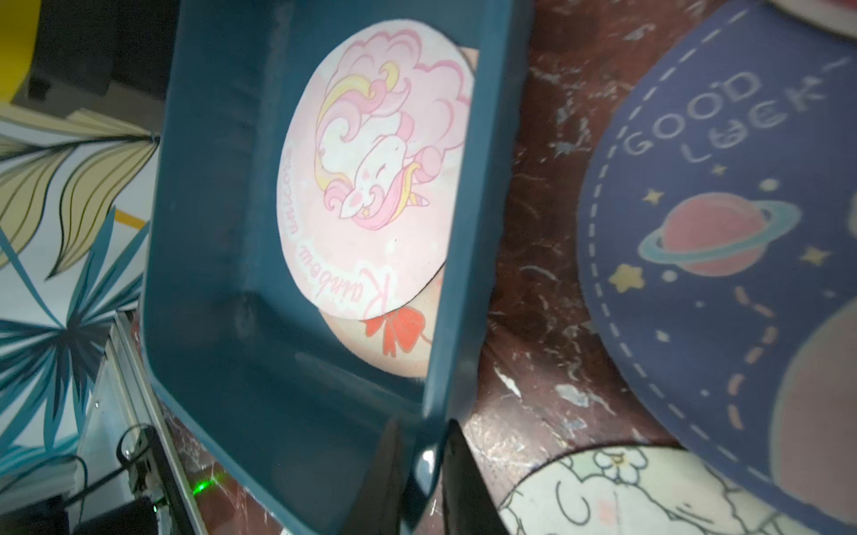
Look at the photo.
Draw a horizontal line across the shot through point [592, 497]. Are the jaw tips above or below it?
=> above
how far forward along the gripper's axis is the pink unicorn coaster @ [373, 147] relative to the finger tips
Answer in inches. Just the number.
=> 5.3
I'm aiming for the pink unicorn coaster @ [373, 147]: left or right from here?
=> left
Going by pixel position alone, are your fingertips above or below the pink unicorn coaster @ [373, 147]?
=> below
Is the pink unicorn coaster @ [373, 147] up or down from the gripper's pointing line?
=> up
